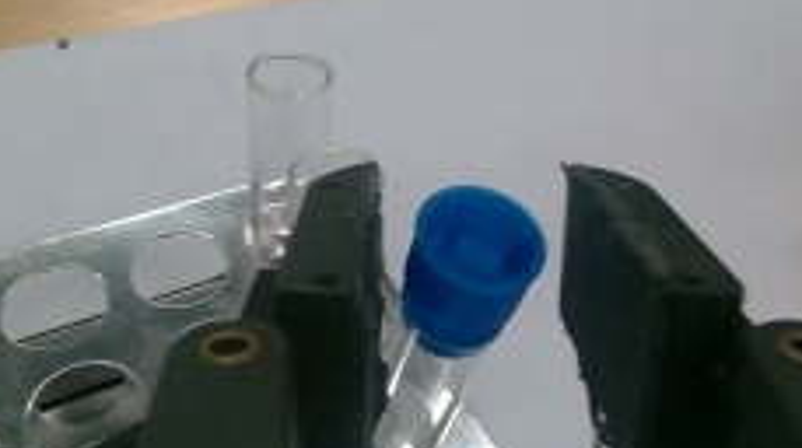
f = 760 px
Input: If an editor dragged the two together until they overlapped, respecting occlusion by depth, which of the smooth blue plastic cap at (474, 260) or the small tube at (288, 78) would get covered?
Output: the small tube
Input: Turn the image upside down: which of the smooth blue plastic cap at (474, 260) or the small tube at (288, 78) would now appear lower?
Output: the small tube
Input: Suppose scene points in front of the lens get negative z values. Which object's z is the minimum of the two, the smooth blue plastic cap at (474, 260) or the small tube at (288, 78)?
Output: the small tube
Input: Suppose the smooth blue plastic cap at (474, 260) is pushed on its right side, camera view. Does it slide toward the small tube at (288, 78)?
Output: yes
